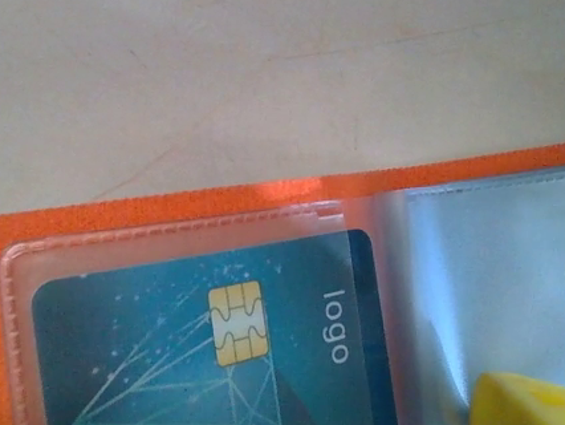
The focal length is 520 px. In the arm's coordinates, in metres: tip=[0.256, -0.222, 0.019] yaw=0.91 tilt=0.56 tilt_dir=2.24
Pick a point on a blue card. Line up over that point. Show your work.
Blue card: pixel (216, 384)
Where the gripper would land: (265, 402)
Gap right in the picture ≈ -0.010 m
Gap up in the picture ≈ 0.009 m
Picture right, in the arm's axes = (cos(yaw), sin(yaw)) = (cos(0.91), sin(0.91)) = (0.614, 0.790)
Picture up, in the arm's axes = (-sin(yaw), cos(yaw)) = (-0.790, 0.614)
Move = gap right × picture right + gap up × picture up = -0.010 × (0.614, 0.790) + 0.009 × (-0.790, 0.614) = (-0.013, -0.002) m
Target = tip + move = (0.256, -0.222) + (-0.013, -0.002) = (0.243, -0.224) m
Distance to move = √((-0.013)² + (-0.002)²) = 0.013 m
Lined up before the move (within 0.02 m)? 0.013 < 0.02, so yes
